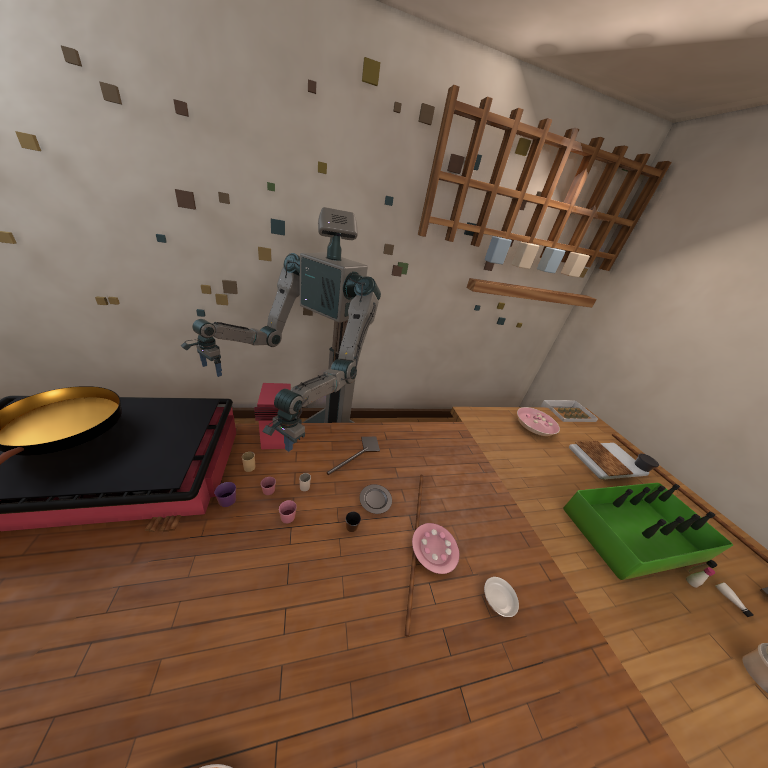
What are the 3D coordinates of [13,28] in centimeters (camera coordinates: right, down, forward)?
(-156.2, -149.9, 116.5)

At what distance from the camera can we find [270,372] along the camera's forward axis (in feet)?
7.510

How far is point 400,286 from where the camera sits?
6.936 ft

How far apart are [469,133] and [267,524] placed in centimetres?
233.6

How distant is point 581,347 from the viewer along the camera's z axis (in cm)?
246.5

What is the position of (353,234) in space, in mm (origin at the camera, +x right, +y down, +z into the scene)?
(-140, -684, 1264)

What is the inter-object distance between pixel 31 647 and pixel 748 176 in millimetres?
3502

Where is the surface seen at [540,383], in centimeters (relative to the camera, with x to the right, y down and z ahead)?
(163.5, -0.5, 288.7)

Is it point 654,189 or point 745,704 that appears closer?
point 745,704

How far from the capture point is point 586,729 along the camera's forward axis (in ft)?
2.293

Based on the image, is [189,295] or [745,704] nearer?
[745,704]

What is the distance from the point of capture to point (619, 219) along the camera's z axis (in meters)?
2.001

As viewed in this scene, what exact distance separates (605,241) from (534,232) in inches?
32.93

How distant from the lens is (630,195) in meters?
2.091

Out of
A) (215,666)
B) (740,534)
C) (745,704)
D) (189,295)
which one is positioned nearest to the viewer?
(215,666)

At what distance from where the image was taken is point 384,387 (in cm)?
261.9

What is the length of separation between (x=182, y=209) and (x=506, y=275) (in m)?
2.260

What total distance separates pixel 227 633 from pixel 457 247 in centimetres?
232.7

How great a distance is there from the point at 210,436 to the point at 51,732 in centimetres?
74.6

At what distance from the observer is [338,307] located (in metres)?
1.357

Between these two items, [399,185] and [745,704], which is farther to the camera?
[399,185]

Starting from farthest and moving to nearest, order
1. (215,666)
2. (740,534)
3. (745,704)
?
(740,534), (745,704), (215,666)

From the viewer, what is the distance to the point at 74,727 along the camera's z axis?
57.4 cm
